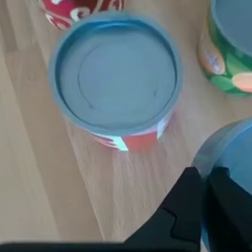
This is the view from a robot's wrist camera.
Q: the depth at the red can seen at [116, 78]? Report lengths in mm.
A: I'd say 153mm.
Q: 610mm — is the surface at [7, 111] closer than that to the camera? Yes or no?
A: yes
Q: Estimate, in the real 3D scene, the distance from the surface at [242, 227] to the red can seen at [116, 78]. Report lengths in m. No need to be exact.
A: About 0.11m.
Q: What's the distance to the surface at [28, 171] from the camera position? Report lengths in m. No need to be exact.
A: I'd estimate 0.25m.
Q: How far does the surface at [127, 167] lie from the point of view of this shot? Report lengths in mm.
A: 195mm or so.
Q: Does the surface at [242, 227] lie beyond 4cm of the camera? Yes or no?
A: yes
